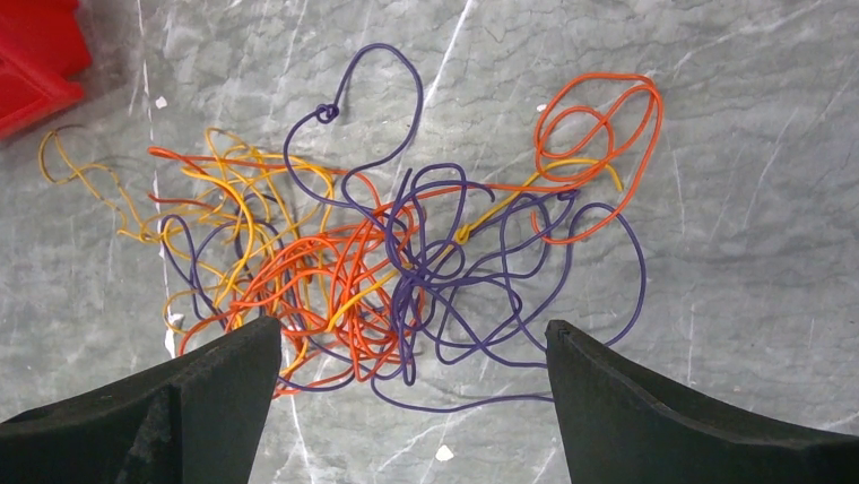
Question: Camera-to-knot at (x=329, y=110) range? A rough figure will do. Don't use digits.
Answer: nine inches

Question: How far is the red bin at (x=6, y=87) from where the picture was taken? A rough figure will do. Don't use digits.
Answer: nine inches

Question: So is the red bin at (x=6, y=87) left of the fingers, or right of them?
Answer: left

